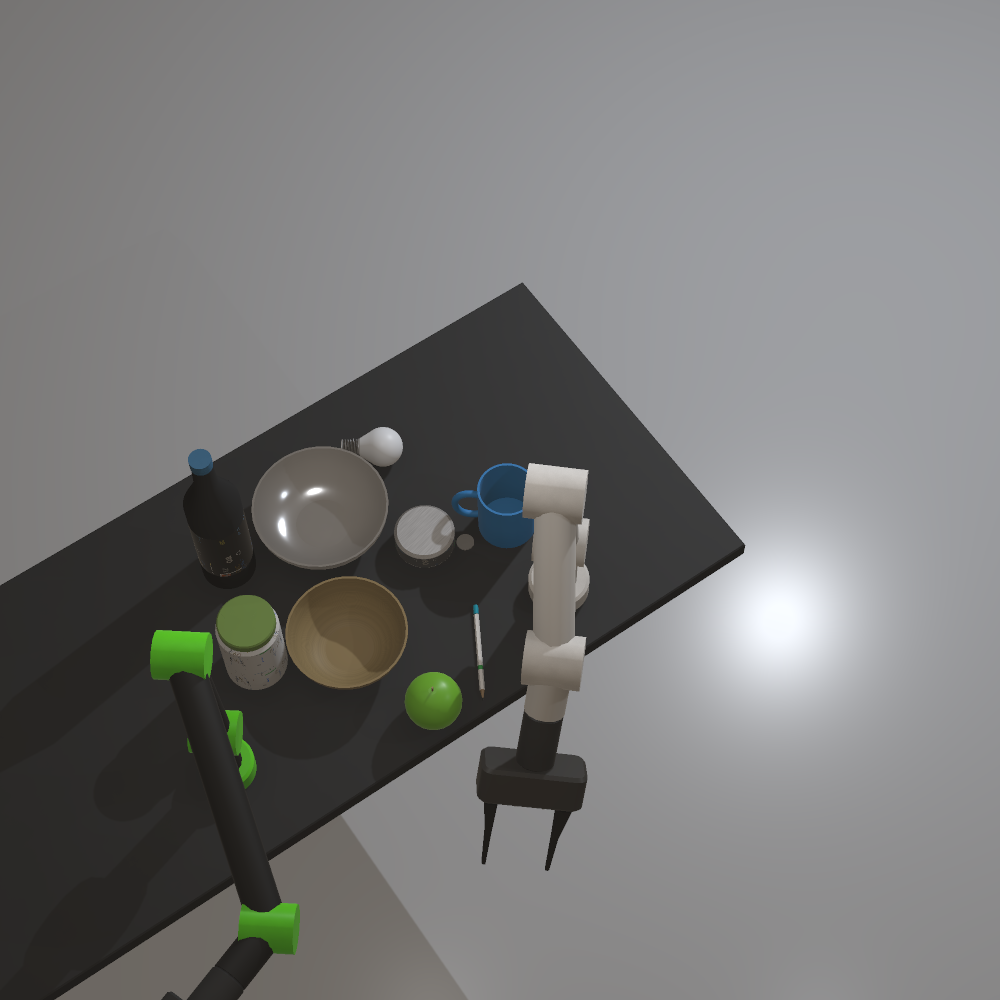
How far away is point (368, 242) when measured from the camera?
395.3cm

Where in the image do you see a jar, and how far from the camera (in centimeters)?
(251,642), 260.9 centimeters

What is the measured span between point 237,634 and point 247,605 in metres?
0.04

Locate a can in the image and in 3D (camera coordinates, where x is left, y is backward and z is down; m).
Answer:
(424,536), at (0.105, -2.796, 0.051)

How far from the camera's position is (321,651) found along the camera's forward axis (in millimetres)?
2746

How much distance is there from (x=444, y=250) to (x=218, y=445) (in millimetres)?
606

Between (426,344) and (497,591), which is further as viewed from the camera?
(426,344)

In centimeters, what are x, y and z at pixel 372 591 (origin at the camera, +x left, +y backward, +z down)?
(17.5, -274.7, 12.5)

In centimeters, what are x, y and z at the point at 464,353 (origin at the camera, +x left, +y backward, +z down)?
(5.3, -298.1, -21.8)

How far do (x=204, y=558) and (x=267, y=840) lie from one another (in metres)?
0.39

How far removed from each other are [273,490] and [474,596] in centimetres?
32.5

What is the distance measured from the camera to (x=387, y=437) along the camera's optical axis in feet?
9.35

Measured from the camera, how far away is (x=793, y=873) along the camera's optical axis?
3.34 metres

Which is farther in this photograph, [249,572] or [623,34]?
[623,34]

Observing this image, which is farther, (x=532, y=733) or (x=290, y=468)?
(x=290, y=468)

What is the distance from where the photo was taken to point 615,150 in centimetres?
405.8

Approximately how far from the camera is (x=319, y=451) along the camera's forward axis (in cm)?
284.4

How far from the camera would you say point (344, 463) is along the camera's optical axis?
2.85m

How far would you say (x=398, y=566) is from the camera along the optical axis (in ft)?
9.23
